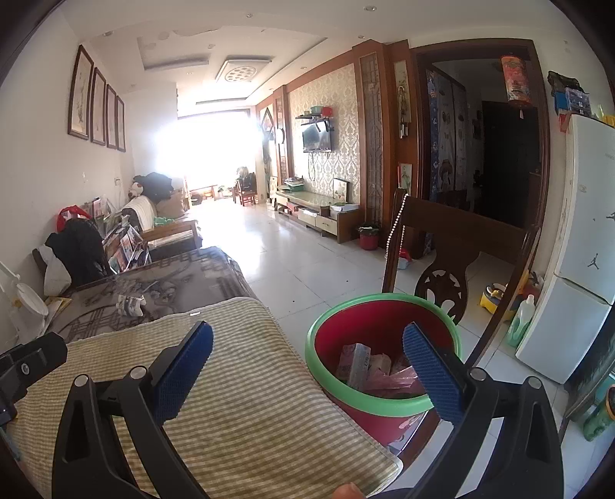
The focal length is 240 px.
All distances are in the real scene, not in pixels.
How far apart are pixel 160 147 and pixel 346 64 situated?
288.9cm

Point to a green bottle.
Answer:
(521,319)

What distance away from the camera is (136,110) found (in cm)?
218.7

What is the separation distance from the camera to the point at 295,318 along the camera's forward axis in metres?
1.60

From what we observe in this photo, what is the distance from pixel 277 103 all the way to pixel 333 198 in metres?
2.38

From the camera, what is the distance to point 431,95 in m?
1.65

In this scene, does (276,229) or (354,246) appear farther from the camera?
(276,229)

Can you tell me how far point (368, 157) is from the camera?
238.5 centimetres

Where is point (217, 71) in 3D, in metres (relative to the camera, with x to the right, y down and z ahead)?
(-1.271, -2.626, 2.354)

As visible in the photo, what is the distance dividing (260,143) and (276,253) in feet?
10.88

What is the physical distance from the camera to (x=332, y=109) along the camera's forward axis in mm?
2706

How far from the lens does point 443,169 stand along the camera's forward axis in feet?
6.92

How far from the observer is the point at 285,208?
3.92 metres

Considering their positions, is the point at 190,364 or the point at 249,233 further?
the point at 249,233

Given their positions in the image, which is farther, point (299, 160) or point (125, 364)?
point (299, 160)

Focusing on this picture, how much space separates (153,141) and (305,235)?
2.72 m

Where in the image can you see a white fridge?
(577, 276)

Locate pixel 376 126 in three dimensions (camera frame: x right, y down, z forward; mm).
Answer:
(718, -1402, 2145)

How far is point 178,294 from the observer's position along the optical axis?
1.787 ft
